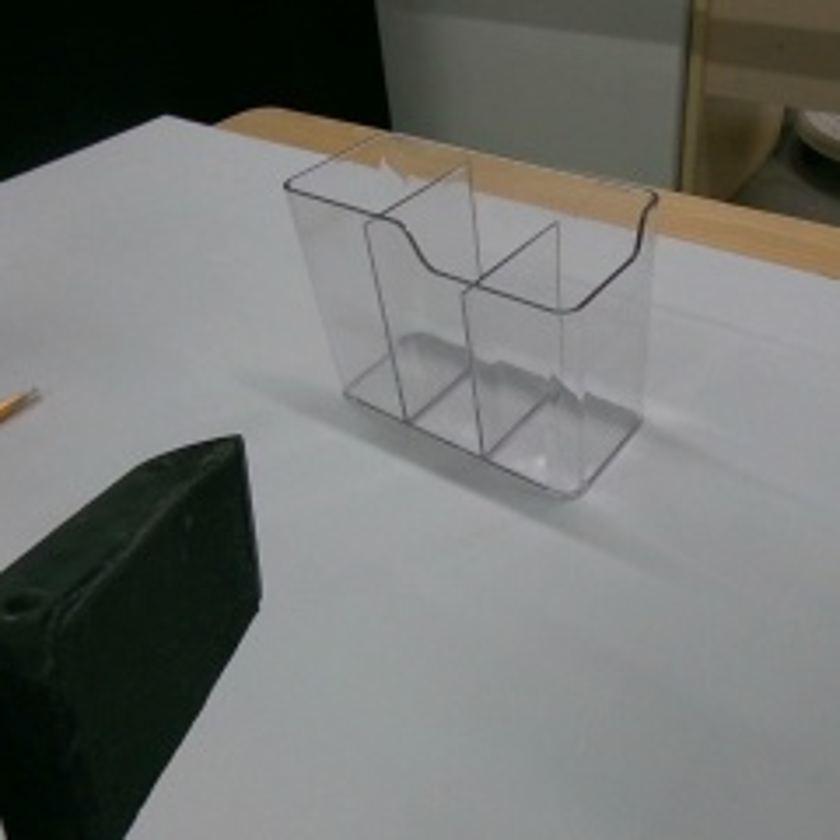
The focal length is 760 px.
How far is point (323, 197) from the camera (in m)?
0.294
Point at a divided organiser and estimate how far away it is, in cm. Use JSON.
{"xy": [540, 362], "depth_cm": 25.1}
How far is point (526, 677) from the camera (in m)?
0.235
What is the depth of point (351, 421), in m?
0.331
